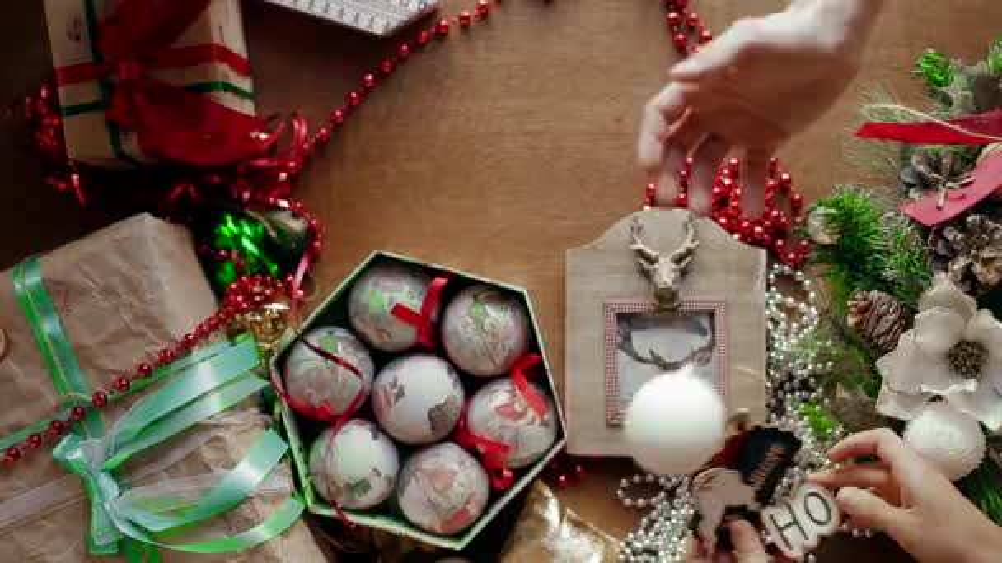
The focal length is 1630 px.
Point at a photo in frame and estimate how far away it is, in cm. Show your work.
Pixel: (660, 318)
Edges: (567, 446), (735, 242)
Span in the image = √((735 − 567)² + (446 − 242)²) = 264 px
True span ≈ 21.6 cm
Distance = focal length × true span / span in the image = 1630 × 21.6 / 264 = 133.4 cm
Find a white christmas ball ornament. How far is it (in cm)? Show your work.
Pixel: (674, 423)
Edges: (645, 468), (706, 381)
Span in the image = √((706 − 645)² + (468 − 381)²) = 106 px
True span ≈ 6.9 cm
Distance = focal length × true span / span in the image = 1630 × 6.9 / 106 = 106.1 cm
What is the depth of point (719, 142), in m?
1.176
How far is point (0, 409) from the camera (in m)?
1.258
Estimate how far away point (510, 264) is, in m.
1.380
